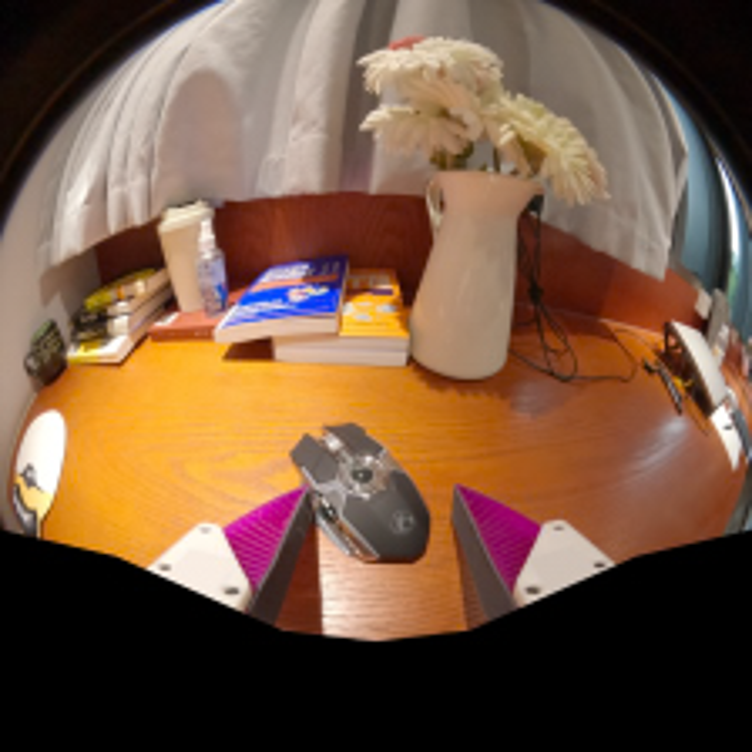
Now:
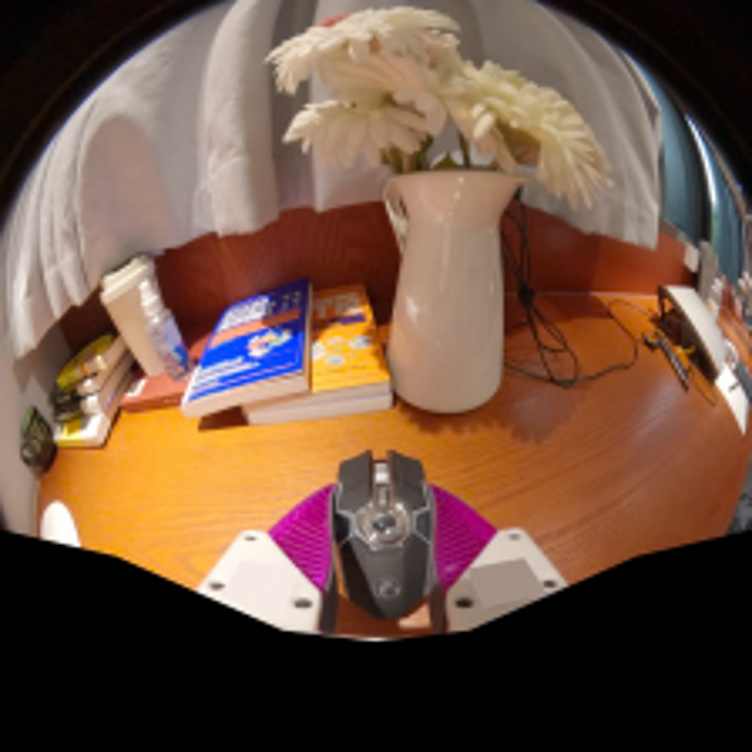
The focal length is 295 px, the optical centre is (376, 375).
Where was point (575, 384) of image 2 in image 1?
[572, 380]
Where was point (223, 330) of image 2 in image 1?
[263, 282]
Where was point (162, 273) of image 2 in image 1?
[218, 223]
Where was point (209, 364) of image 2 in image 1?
[249, 302]
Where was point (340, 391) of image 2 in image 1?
[364, 339]
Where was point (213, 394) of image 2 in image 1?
[249, 323]
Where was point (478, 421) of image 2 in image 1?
[480, 389]
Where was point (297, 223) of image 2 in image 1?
[347, 204]
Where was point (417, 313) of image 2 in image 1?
[440, 287]
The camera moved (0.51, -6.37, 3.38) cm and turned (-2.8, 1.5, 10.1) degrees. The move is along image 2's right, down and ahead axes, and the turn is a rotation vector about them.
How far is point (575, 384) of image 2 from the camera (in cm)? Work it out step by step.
Match in image 1: (572, 380)
Lens distortion: too large to triangulate
Estimated depth ≈ 30.0 cm
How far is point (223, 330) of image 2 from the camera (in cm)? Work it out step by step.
Match in image 1: (263, 282)
Lens distortion: too large to triangulate
Estimated depth ≈ 34.8 cm
